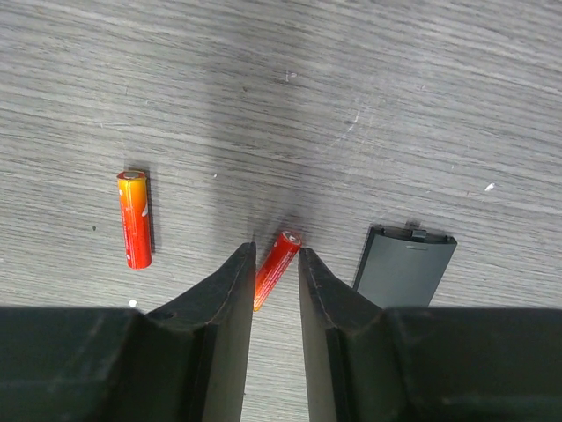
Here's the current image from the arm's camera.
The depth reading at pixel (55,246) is 15.4 cm.
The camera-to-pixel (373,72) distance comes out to 11.9 cm.
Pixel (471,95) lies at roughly 12.2 cm from the camera.
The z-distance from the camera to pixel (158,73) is 11.9 cm.
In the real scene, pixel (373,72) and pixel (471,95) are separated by 3.7 cm, point to point.
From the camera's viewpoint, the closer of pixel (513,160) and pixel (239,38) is pixel (239,38).
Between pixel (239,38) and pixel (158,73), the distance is 3.1 cm.
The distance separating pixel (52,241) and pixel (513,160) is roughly 19.8 cm.
